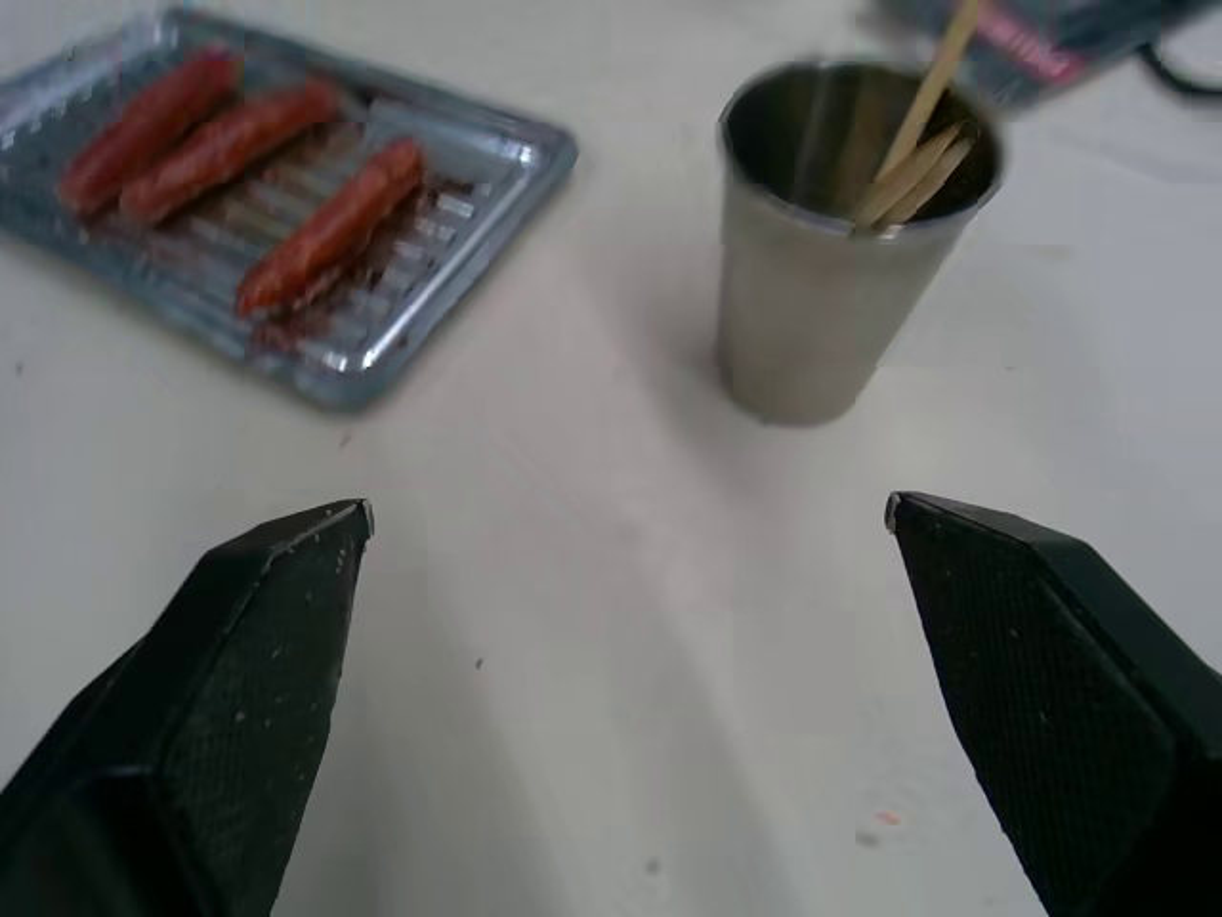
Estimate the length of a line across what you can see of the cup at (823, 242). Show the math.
Actual span: about 5.9 cm
Edges: (723, 242), (952, 244)
Apparent span = sqrt((952 - 723)^2 + (244 - 242)^2) = 229 px
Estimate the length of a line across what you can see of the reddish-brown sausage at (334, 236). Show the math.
Actual span: about 2.2 cm
Edges: (314, 214), (350, 253)
Apparent span = sqrt((350 - 314)^2 + (253 - 214)^2) = 53 px
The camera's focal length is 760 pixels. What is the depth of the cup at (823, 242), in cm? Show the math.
Distance from the camera = focal length * actual span / apparent span = 760 * 5.9 / 229 = 19.6 cm
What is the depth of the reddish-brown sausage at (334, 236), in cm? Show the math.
Distance from the camera = focal length * actual span / apparent span = 760 * 2.2 / 53 = 31.5 cm
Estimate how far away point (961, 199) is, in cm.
19.4
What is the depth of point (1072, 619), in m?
0.067
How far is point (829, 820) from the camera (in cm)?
18.7
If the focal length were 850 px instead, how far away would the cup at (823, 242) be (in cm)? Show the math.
Distance from the camera = focal length * actual span / apparent span = 850 * 5.9 / 229 = 21.9 cm
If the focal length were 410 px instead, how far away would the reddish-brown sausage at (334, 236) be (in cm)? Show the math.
Distance from the camera = focal length * actual span / apparent span = 410 * 2.2 / 53 = 17.0 cm
